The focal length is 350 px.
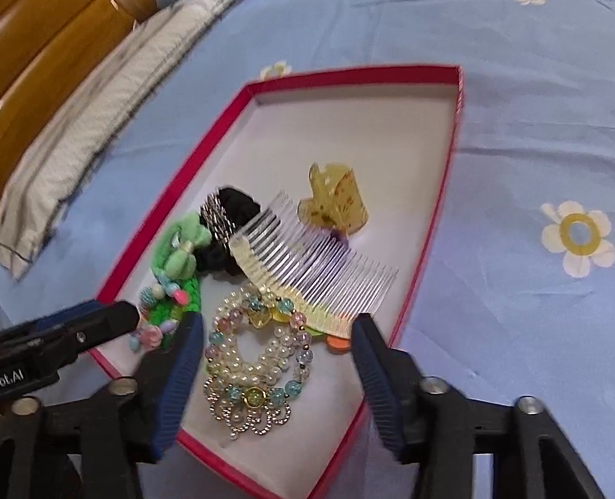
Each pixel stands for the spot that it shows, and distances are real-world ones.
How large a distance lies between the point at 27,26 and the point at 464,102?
1006mm

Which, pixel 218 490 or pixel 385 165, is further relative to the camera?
pixel 385 165

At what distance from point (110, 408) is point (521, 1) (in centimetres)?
44.3

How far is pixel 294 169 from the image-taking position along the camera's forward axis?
0.259m

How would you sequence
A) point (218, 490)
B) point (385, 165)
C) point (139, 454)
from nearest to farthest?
point (139, 454) → point (218, 490) → point (385, 165)

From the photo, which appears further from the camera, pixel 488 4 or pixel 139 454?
pixel 488 4

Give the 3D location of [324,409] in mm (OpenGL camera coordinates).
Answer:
(9, -78, -156)

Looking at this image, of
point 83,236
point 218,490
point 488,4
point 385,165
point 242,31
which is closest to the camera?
point 218,490

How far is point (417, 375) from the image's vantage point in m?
0.087

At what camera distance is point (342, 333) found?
0.541 ft

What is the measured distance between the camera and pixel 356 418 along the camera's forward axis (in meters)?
0.123

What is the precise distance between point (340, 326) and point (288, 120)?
0.202 m

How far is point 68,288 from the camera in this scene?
30.9 centimetres

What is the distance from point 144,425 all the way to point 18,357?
0.276ft

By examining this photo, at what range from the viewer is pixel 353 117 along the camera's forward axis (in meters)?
0.260

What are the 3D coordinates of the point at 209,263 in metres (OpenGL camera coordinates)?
(-0.063, -0.009, -0.217)

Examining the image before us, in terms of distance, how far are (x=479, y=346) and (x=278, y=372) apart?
9.8 cm

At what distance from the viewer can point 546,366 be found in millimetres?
123

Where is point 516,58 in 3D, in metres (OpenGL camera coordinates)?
(0.178, 0.153, -0.216)

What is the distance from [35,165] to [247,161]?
1.477 feet

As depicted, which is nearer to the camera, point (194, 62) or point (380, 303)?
point (380, 303)

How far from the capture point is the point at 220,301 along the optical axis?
0.218 metres

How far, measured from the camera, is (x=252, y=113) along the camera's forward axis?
0.326 m
